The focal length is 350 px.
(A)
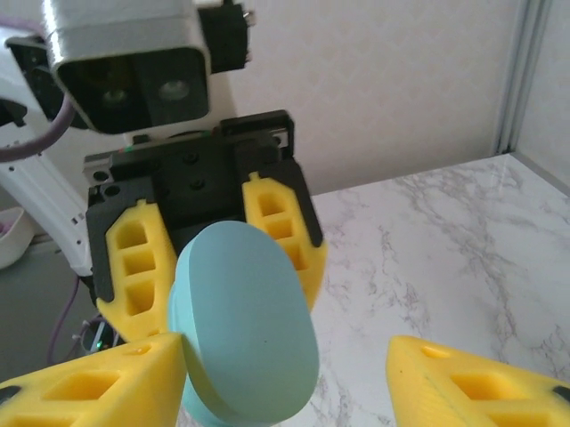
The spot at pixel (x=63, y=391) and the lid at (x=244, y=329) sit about 0.039 m from each other.
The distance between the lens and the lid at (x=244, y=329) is 0.087 m.
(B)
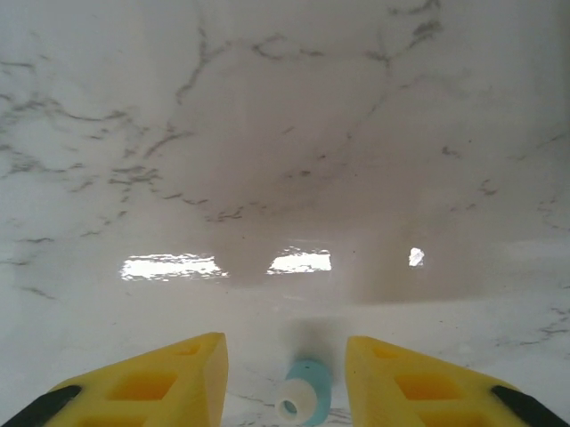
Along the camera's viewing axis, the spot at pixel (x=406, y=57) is 0.076 m out.
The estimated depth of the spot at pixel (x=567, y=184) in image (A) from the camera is 0.646 m.
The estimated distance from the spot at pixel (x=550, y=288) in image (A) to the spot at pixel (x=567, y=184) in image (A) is 0.280 m.
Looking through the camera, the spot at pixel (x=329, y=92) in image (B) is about 0.081 m away.
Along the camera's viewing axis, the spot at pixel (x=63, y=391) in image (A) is 0.066 m out.
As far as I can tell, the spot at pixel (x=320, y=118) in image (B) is 0.084 m from the camera.
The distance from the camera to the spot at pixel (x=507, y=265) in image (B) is 0.095 m.
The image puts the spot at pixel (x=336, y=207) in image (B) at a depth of 0.093 m.
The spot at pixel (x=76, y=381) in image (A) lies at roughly 0.069 m from the camera.
